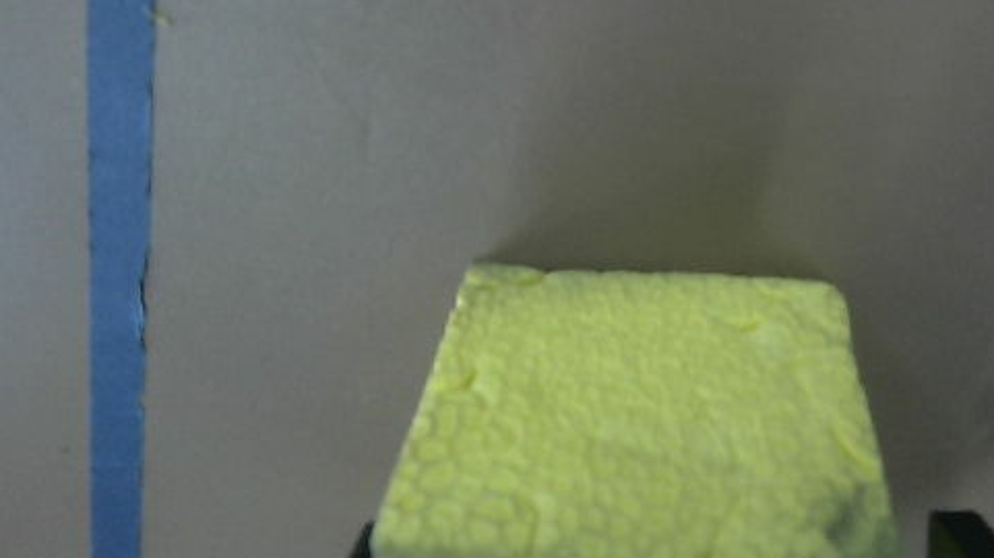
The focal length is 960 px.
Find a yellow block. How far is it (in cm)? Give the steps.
Location: (643, 461)
Opposite edges: (393, 476), (885, 476)
Apparent size = 885 - 393 = 492 px
Real size ≈ 5.9 cm
Distance from the camera = focal length × real size / apparent size = 960 × 5.9 / 492 = 11.5 cm
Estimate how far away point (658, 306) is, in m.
0.145
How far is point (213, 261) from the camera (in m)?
0.159
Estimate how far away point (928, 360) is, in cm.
15.8
